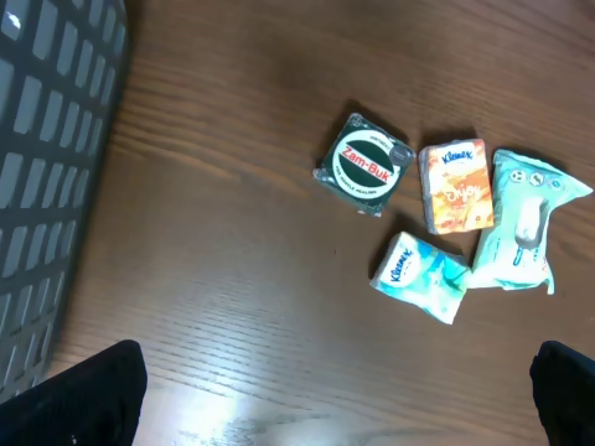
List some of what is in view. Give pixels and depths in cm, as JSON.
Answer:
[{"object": "long teal pack", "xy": [524, 223], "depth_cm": 31.6}, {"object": "round Zam-Buk tin", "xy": [365, 166], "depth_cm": 32.0}, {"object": "orange Kleenex pack", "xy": [456, 186], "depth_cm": 31.8}, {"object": "small teal Kleenex pack", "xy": [423, 275], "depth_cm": 31.4}]

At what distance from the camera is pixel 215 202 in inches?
13.37

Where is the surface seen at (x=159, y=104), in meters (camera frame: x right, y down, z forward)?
(-0.111, -0.096, 0.337)

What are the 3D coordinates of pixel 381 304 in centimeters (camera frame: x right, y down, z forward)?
(7.4, 7.1, 34.7)

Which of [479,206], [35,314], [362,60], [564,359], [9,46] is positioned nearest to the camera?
[564,359]

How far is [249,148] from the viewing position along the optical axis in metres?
0.340

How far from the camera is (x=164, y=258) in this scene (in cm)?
33.8

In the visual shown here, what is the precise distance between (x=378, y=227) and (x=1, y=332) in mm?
262

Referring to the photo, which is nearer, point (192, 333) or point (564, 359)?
point (564, 359)

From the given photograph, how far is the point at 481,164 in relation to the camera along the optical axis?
1.046 ft

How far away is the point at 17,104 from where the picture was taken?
0.189 meters

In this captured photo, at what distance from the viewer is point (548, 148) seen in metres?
0.351

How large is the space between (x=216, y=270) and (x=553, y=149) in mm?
323

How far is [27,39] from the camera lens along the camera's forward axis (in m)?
0.183

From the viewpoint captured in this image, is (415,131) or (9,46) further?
(415,131)

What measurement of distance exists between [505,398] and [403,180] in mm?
223

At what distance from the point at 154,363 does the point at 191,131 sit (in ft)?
0.629

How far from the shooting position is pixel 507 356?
0.352 metres
